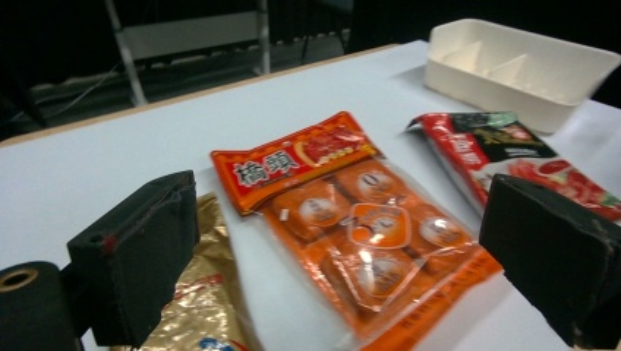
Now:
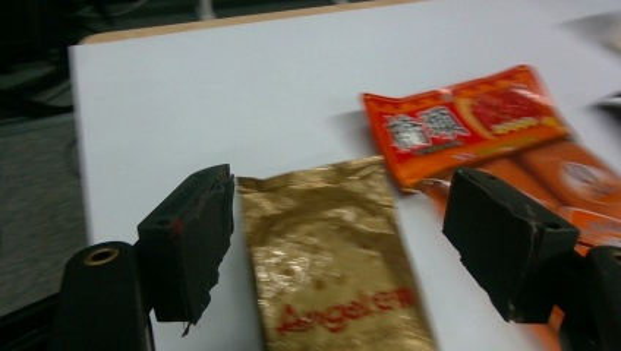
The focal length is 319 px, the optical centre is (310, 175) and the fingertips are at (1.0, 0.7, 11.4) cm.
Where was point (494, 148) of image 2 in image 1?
[315, 173]
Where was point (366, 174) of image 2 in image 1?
[207, 206]
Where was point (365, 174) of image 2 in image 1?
[207, 206]
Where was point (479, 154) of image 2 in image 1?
[302, 179]
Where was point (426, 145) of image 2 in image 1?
[265, 180]
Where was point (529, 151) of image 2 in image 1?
[340, 171]
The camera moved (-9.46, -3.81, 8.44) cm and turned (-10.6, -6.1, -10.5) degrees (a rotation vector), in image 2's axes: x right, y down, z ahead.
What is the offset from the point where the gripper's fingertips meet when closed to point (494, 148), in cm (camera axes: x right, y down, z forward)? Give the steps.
In image 1: (315, 173)
Lens distortion: small
Without the rotation = (315, 173) rotated by (10.6, 6.1, 10.5) degrees = (355, 117)
Parallax in x = 355 - 494 = -139 px
Pixels from centre = 355 - 310 = 45 px
Depth = (focal length * move right - pixels from centre * move ahead) / parallax = (319 * (-9.46) - 45 * 8.44) / (-139) = (-3017.74 - 379.8) / (-139) = -3397.54 / (-139) = 24.4 cm
Right of the camera = (x - centre x) * depth / focal length = (494 - 310) * 24.4 / 319 = 14.1 cm
Down from the camera = (y - centre y) * depth / focal length = (148 - 175) * 24.4 / 319 = -2.1 cm
Offset = (right, down, depth) - fingertips = (14.1, -2.1, 24.4) - (1.0, 0.7, 11.4) = (13.1, -2.8, 13.0) cm
Between the fingers? no
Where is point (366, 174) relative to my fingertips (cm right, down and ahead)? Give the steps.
In image 1: (207, 206)
Lens distortion: small
Without the rotation = (207, 206) rotated by (10.6, 6.1, 10.5) degrees = (244, 131)
Parallax in x = 244 - 366 = -122 px
Pixels from centre = 244 - 310 = -66 px
Depth = (focal length * move right - pixels from centre * move ahead) / parallax = (319 * (-9.46) - (-66) * 8.44) / (-122) = (-3017.74 - (-557.04)) / (-122) = -2460.7 / (-122) = 20.2 cm
Right of the camera = (x - centre x) * depth / focal length = (366 - 310) * 20.2 / 319 = 3.5 cm
Down from the camera = (y - centre y) * depth / focal length = (174 - 175) * 20.2 / 319 = -0.1 cm
Offset = (right, down, depth) - fingertips = (3.5, -0.1, 20.2) - (1.0, 0.7, 11.4) = (2.5, -0.8, 8.8) cm
Between the fingers? no
